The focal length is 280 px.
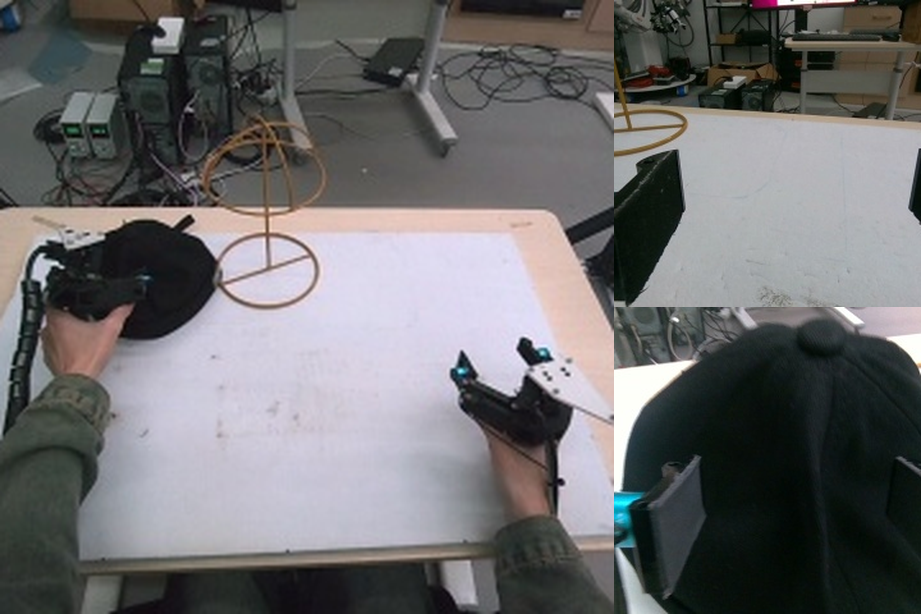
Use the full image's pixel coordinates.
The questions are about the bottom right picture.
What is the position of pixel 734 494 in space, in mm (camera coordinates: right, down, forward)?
(-12, 12, 102)

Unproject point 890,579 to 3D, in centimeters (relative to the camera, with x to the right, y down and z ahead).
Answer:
(4.9, 4.7, 10.8)

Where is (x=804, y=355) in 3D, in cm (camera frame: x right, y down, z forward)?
(1.3, -3.7, 9.6)

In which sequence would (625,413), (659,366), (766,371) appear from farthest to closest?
(659,366)
(625,413)
(766,371)

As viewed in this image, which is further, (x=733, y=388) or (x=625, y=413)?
(x=625, y=413)

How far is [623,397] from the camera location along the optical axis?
0.258m

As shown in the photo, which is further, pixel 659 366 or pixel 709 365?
pixel 659 366

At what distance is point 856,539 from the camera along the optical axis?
99 millimetres

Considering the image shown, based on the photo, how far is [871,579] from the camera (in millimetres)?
115

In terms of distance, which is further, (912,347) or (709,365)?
(912,347)

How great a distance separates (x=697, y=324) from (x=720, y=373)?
1486 mm

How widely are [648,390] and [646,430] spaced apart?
0.173 meters

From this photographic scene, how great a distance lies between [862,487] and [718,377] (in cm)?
6.7

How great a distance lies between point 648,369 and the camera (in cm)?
29.7

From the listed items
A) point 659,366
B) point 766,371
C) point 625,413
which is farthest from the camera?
point 659,366

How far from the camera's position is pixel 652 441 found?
10.4 centimetres

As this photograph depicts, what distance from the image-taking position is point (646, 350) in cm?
124.6

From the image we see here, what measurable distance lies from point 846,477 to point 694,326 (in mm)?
1513

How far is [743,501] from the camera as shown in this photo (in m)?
0.111

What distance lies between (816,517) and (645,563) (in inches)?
2.08

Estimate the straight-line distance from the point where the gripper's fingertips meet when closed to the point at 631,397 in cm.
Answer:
20.9

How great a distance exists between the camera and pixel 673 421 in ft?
0.374

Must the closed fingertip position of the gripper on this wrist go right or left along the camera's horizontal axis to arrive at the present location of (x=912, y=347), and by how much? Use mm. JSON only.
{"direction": "right", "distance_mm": 154}

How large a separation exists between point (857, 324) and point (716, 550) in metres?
1.828

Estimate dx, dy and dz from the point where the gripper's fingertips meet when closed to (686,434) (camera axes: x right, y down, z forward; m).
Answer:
(-0.040, -0.017, -0.010)

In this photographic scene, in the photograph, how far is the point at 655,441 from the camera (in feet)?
0.342

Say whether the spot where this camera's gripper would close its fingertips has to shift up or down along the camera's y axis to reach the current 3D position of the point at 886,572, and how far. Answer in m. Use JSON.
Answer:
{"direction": "down", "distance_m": 0.036}
